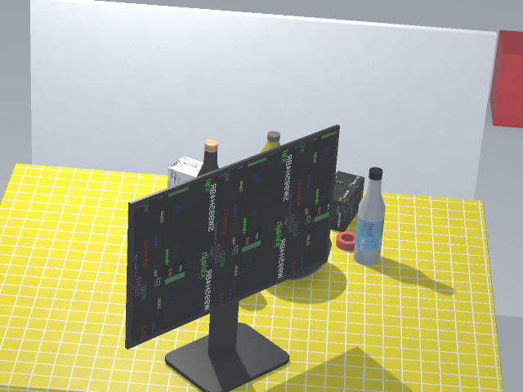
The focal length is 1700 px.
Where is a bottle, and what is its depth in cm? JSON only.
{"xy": [370, 221], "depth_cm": 379.4}
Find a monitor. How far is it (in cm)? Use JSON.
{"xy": [228, 255], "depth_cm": 336.1}
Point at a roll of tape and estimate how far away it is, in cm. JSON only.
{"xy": [344, 239], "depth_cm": 393.5}
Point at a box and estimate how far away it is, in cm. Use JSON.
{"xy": [346, 199], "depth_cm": 394.0}
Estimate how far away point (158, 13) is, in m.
4.24
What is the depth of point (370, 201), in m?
3.78
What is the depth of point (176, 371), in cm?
346.2
